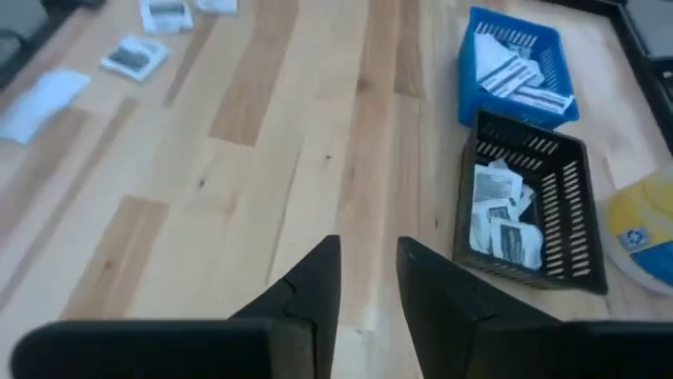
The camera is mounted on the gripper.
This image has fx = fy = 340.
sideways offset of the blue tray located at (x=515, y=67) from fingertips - Right 188 mm
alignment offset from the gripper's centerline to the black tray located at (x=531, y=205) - Right 179 mm and down 74 mm
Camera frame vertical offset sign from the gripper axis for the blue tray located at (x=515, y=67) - Up
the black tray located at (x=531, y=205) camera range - 336 mm
